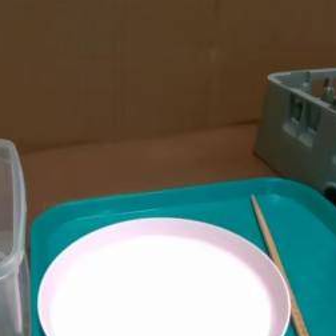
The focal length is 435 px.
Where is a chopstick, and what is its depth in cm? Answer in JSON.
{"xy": [297, 319], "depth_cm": 32.3}
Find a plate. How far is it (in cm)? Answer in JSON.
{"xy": [162, 306], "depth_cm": 33.4}
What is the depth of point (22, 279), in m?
0.25
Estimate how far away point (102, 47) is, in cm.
56.6
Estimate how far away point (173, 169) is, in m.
0.55
